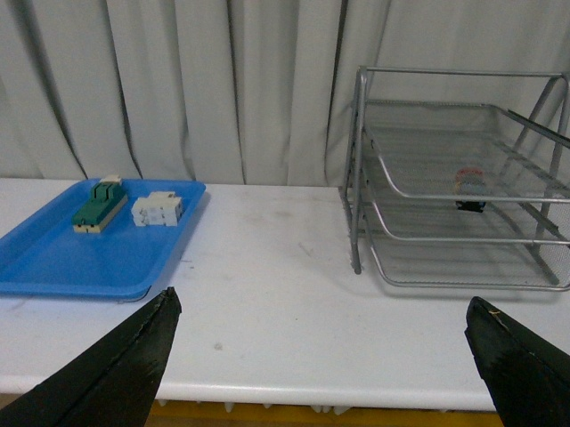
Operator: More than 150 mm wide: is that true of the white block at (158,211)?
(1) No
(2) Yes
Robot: 1
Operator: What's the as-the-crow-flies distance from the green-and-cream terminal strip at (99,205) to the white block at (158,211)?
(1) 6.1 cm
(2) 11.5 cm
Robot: 2
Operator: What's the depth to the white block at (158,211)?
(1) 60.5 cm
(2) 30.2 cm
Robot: 1
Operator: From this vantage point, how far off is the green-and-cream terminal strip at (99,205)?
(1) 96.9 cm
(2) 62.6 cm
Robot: 2
